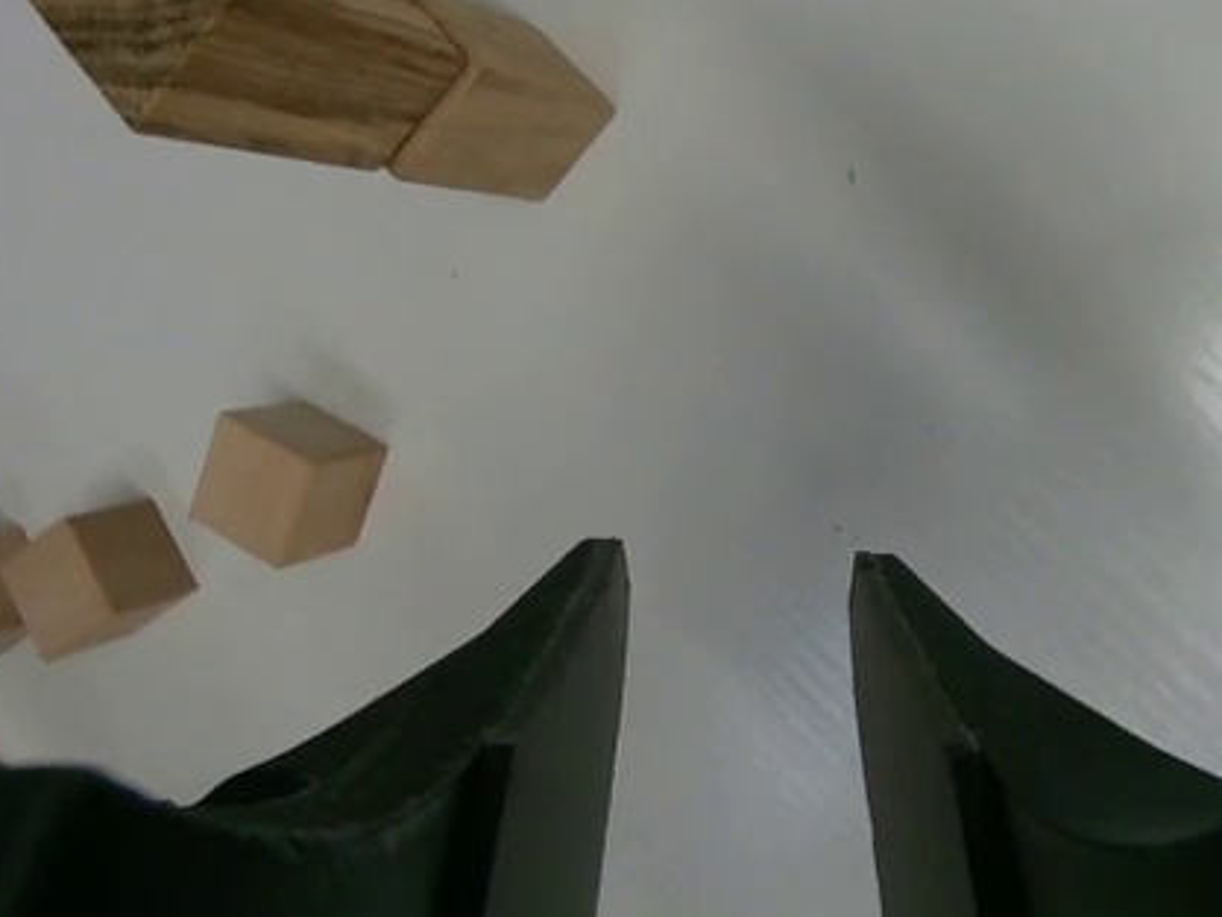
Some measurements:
**Question:** Which has the lower depth value, the small light tan wooden cube at column 291, row 476 or the tan wood block at column 232, row 27?
**Answer:** tan wood block

**Question:** How far should the jaws open to grab the small light tan wooden cube at column 291, row 476? I need it in meters.
**Answer:** 0.040

**Question:** How distant is the tan wood block at column 232, row 27 from the small light tan wooden cube at column 291, row 476? I need it in meters.
**Answer:** 0.133

